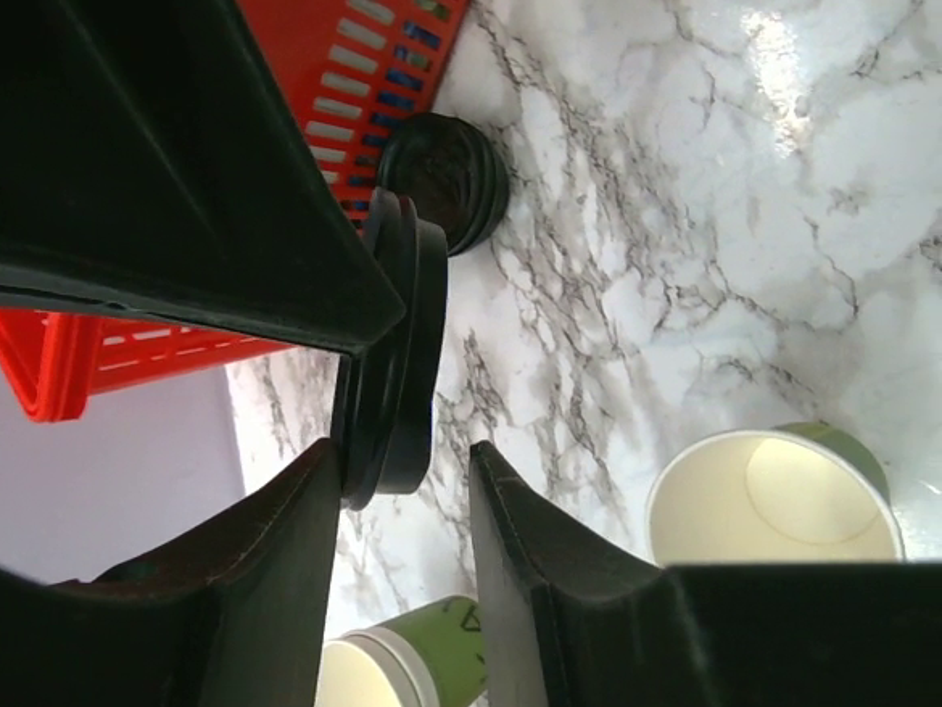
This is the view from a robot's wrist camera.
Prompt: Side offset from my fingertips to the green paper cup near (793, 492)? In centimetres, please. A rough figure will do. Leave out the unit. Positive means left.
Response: -20

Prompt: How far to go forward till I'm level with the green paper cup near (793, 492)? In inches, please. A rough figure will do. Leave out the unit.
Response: 3

